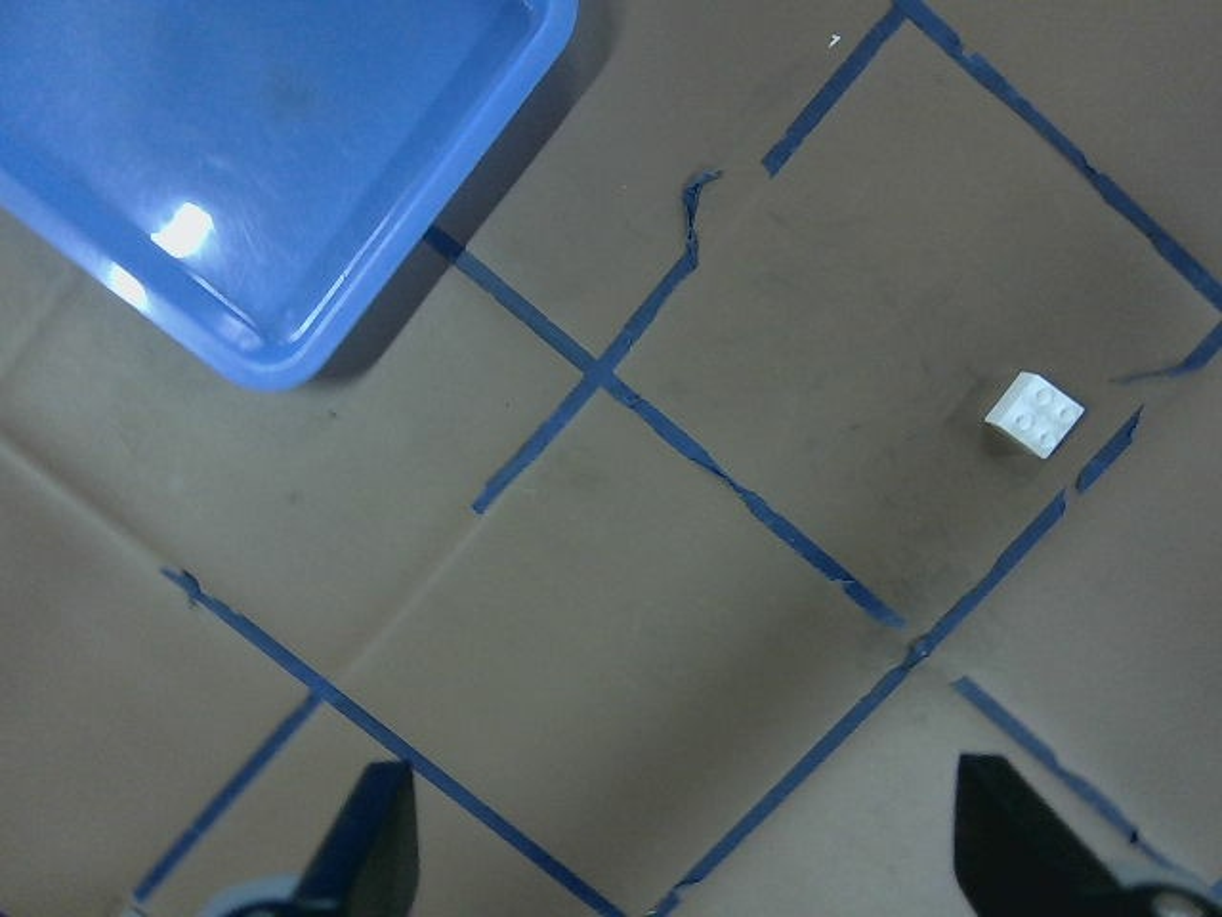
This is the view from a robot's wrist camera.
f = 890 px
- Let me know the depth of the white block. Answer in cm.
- 44.6 centimetres
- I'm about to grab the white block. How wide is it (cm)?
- 3.6 centimetres
